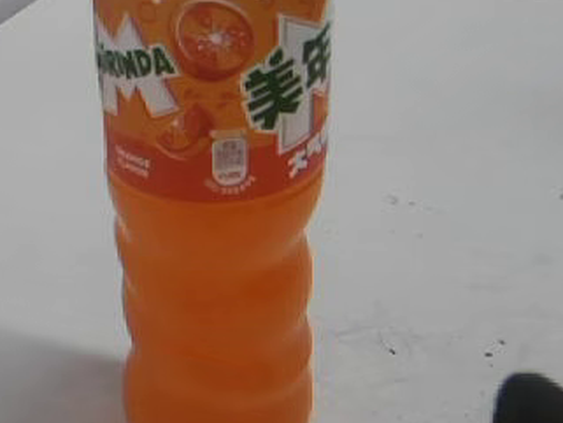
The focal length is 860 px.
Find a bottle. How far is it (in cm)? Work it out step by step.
Position in the image: (216, 232)
Opposite edges: (106, 154), (327, 154)
Span in pixels = 327 − 106 = 221 px
True span ≈ 5.6 cm
Depth = focal length × true span / span in pixels = 860 × 5.6 / 221 = 21.8 cm
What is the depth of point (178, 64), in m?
0.192
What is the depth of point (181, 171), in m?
0.205
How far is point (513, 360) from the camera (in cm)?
31.7
